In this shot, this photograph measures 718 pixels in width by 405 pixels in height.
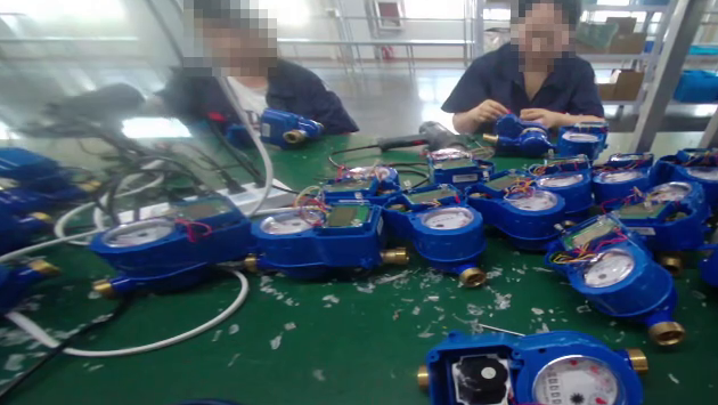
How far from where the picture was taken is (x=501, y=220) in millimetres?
451

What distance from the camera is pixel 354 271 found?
1.642 ft

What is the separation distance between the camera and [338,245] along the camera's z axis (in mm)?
430

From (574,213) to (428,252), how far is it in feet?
0.782

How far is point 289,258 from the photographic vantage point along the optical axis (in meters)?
0.461

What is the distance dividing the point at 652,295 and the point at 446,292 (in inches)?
9.20

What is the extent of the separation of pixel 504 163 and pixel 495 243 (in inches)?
16.49

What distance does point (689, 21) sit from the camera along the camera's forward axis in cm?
46.6

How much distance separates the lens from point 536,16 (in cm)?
90.9

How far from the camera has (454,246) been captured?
397mm

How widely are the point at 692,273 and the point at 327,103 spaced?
4.020 ft

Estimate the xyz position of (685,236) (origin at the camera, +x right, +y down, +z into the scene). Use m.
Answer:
(0.380, 0.044, 0.323)

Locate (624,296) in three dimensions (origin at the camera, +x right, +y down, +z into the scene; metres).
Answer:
(0.238, 0.112, 0.259)

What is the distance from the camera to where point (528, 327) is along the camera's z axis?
32.9 centimetres

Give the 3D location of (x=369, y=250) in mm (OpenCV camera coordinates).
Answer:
(11, 73, 422)

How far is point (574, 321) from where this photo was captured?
319mm
